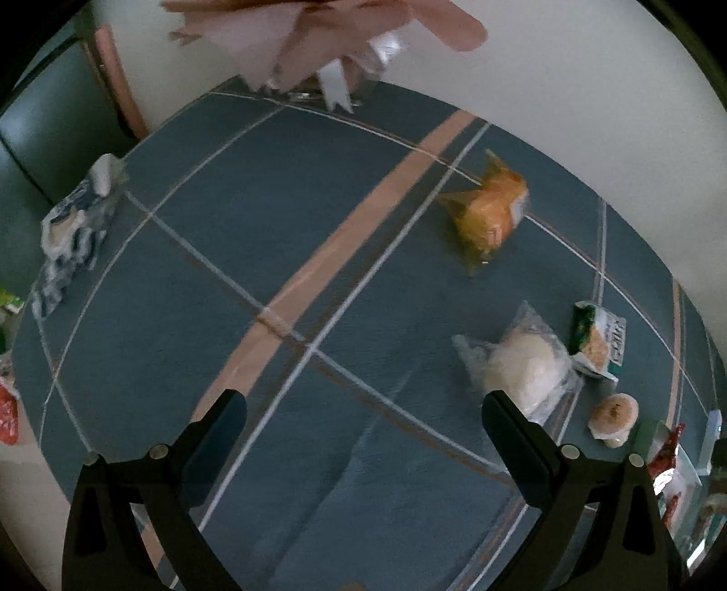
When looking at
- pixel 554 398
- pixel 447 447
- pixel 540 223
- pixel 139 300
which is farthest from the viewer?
pixel 540 223

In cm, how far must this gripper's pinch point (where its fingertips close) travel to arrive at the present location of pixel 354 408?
4.8

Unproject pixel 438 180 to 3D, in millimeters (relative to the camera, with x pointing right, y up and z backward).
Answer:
(74, 127, -242)

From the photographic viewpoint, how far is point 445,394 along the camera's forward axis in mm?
176

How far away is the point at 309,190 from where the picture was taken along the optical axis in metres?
0.23

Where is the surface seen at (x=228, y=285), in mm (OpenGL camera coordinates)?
(-102, 20, -196)

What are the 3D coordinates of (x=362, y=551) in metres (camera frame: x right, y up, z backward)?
(0.000, -0.159, -0.136)

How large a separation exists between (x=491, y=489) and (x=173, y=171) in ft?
1.44

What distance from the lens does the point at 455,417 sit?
171mm

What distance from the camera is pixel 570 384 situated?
15.4 centimetres

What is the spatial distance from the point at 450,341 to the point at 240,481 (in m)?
0.17

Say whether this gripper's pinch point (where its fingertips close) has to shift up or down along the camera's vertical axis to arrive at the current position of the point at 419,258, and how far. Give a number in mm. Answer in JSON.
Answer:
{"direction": "up", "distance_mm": 76}

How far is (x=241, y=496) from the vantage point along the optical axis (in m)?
0.14

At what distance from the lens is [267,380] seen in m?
0.17

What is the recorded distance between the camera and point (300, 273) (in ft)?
0.66

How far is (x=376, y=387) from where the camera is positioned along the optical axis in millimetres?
176

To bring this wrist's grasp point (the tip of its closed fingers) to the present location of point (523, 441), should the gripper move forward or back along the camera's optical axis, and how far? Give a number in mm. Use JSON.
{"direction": "back", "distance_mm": 60}

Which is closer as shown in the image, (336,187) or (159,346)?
(159,346)

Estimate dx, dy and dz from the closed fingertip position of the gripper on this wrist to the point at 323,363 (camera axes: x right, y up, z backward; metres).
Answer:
(-0.025, 0.001, -0.049)

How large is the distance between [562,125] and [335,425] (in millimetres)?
428

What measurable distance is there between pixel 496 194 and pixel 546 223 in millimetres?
106

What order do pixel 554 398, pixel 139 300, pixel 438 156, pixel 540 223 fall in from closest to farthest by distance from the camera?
pixel 554 398, pixel 139 300, pixel 540 223, pixel 438 156

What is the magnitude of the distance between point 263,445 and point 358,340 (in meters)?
0.10

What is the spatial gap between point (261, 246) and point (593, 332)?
0.28 m

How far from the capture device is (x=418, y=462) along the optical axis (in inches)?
6.29

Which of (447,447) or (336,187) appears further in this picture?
(336,187)
